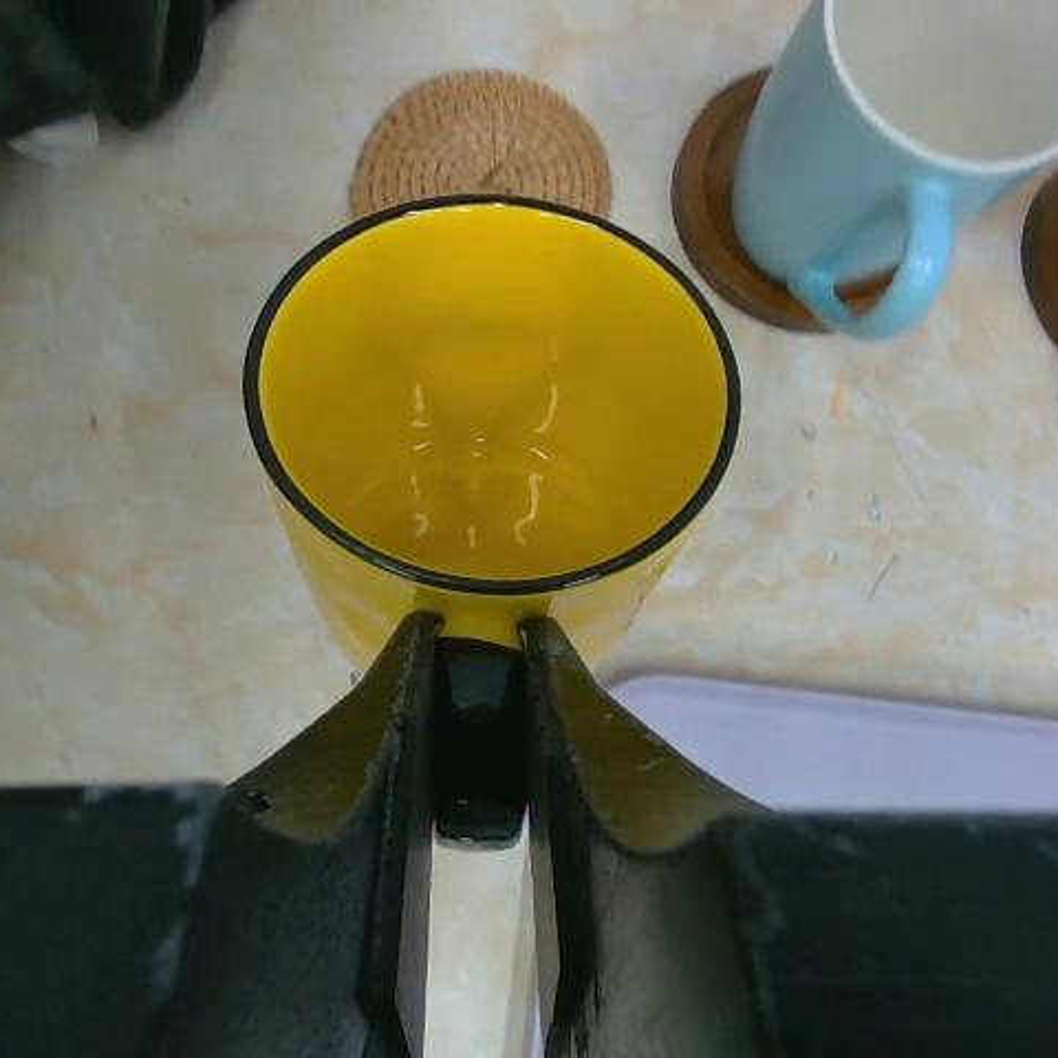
Check whether the width of the yellow cup is under 17 cm. True or false? True
Which is the closer of the two, the blue handle or the tan woven coaster at (472, 131)? The blue handle
Depth of the yellow cup from the viewer? Approximately 20.0 cm
